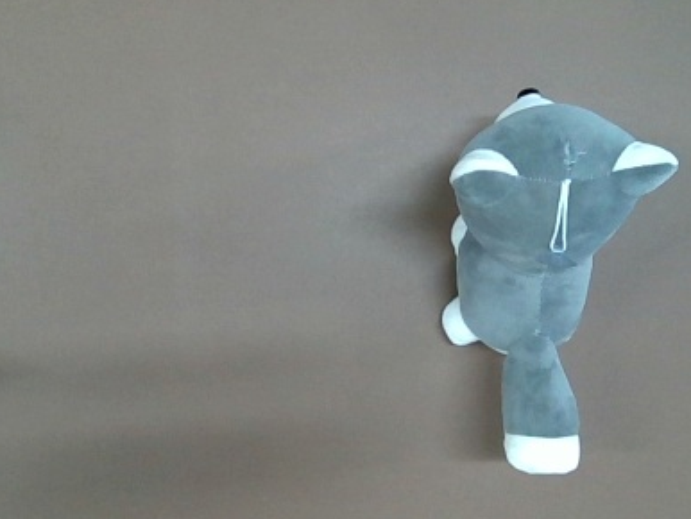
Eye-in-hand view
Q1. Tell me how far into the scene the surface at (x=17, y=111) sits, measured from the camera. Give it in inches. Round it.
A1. Approximately 23in

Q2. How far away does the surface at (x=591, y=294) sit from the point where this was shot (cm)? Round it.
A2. Approximately 59cm

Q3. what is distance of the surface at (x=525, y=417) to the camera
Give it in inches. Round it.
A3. Approximately 19in

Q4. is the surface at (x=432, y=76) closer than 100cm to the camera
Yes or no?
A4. Yes

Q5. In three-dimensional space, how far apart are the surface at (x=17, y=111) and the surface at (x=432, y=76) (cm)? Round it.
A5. Approximately 35cm

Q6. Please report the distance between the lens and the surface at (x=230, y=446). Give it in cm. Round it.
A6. Approximately 59cm

